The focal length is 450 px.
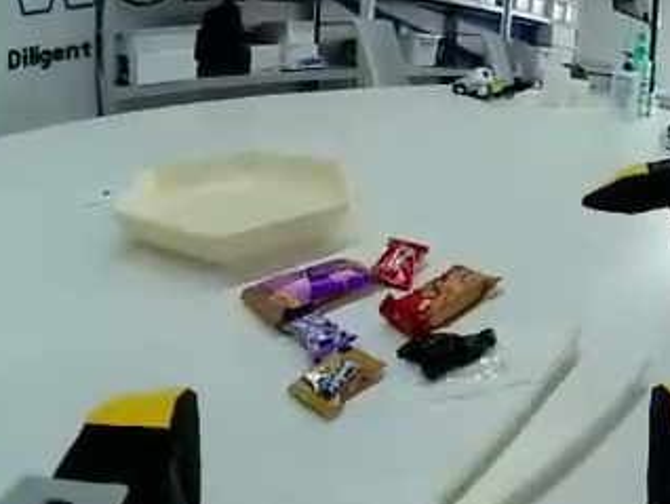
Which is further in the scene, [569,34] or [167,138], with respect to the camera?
[569,34]

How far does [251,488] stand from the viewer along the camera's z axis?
157 millimetres

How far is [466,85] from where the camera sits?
3.885ft

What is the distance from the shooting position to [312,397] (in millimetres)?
197

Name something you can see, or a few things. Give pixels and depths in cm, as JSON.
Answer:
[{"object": "tray", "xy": [237, 207], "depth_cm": 40.3}]

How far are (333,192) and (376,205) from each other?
47 mm

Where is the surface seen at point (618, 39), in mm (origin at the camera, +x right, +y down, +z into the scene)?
(3144, -2388, 3862)

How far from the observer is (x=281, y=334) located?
0.246 meters

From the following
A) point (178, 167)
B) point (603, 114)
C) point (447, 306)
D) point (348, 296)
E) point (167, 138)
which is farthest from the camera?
point (603, 114)

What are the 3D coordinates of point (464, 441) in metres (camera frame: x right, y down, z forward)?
(0.052, 0.083, 0.173)

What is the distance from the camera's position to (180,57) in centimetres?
209.5

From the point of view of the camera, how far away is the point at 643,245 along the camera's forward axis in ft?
1.063

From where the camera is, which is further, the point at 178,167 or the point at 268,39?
the point at 268,39

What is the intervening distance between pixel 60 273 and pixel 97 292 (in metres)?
0.052

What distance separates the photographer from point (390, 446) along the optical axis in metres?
0.175

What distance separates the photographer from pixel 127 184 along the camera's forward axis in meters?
0.478

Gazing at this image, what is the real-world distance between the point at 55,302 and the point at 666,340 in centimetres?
39.3

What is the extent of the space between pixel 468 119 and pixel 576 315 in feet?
2.316
